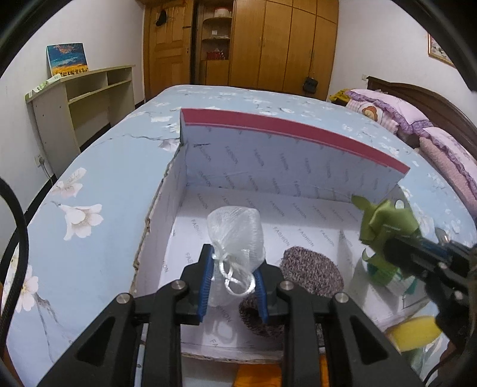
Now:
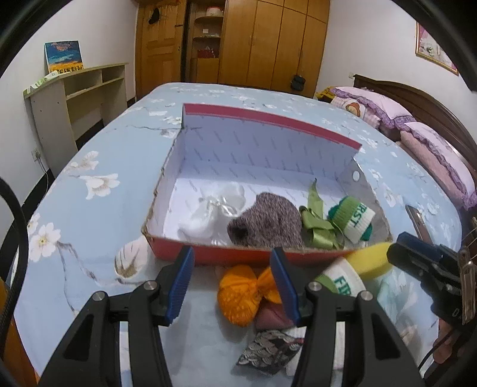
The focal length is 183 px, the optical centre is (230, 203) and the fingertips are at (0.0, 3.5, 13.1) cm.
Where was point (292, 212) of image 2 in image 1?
[333, 279]
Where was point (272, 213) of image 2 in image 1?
[307, 286]
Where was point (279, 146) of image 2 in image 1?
[312, 168]
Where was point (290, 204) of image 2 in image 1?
[331, 266]
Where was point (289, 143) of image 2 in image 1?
[327, 166]
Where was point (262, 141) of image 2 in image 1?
[291, 161]
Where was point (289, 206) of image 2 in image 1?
[329, 271]
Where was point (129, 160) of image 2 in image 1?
[118, 183]
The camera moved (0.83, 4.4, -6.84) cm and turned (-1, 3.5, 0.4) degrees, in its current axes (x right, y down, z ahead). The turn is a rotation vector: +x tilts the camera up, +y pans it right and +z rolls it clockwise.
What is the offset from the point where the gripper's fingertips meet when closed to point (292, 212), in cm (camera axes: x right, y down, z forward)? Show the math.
Match in image 1: (333, 279)
Lens distortion: too large to triangulate
Depth by eye ≈ 18.5 cm
Right of the camera ≈ 6.6 cm
Down from the camera ≈ 0.9 cm
From the fingertips = (right, down, depth) − fingertips = (6.6, 0.9, 18.5) − (0.0, 3.5, 13.1) = (6.6, -2.6, 5.4) cm
Would the fingertips close on that exact spot? no
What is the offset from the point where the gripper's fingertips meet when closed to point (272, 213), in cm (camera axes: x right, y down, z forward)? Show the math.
Match in image 1: (307, 286)
Lens distortion: too large to triangulate
Depth by eye ≈ 17.5 cm
Right of the camera = (x − centre x) × depth / focal length = (272 − 230) × 17.5 / 183 = 4.0 cm
Down from the camera = (y − centre y) × depth / focal length = (213 − 203) × 17.5 / 183 = 1.0 cm
From the fingertips = (right, down, depth) − fingertips = (4.0, 1.0, 17.5) − (0.0, 3.5, 13.1) = (4.0, -2.5, 4.4) cm
Would the fingertips close on that exact spot? no
